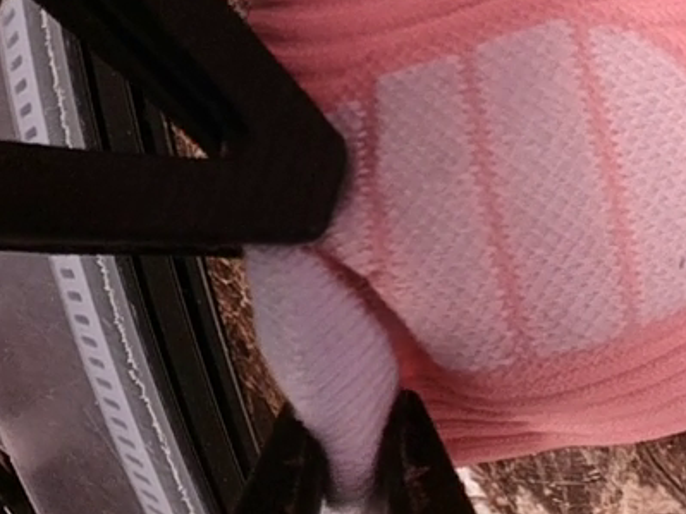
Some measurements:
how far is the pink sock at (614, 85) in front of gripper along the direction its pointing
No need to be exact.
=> 2 centimetres.
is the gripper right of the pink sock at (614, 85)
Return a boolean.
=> False
